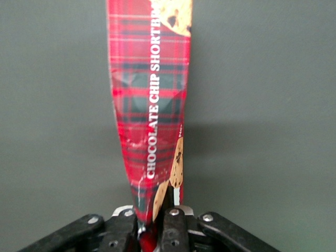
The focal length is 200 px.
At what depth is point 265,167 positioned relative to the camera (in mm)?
205

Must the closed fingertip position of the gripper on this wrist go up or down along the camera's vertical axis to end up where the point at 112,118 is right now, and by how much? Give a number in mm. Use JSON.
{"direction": "up", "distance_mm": 62}

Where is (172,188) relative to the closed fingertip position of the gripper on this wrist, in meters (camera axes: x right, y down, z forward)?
(0.014, -0.016, -0.039)

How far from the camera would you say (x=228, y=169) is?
0.21m

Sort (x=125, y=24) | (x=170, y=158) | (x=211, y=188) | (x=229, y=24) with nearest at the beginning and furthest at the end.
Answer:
(x=125, y=24) → (x=170, y=158) → (x=229, y=24) → (x=211, y=188)

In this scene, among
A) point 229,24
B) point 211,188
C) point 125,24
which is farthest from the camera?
point 211,188

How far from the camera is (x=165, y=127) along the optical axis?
0.304 feet

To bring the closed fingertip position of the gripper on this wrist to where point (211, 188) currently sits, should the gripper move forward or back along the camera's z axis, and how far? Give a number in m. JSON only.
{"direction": "forward", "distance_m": 0.049}

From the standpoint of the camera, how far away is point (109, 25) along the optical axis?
3.24 inches

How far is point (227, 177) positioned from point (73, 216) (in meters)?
0.17

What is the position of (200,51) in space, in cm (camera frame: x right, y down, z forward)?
(2.7, -6.7, 17.6)

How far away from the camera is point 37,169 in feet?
0.70

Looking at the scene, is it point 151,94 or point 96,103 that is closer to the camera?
point 151,94

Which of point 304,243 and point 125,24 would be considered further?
point 304,243

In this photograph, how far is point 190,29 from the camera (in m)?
0.09

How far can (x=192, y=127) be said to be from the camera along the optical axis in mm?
195

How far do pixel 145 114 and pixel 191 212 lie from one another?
0.07m

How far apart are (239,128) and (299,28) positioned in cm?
9.7

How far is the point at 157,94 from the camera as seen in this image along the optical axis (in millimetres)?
87

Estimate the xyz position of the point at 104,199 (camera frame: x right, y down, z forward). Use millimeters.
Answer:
(-70, 76, 219)

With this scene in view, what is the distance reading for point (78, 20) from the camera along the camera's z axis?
172 mm

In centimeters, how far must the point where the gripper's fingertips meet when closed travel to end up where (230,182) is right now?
8.8

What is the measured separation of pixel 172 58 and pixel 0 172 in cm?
23.3

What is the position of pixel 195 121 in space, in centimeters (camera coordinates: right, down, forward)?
(2.5, -0.7, 19.4)

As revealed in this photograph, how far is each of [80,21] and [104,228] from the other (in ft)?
0.54

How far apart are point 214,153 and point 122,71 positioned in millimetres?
143
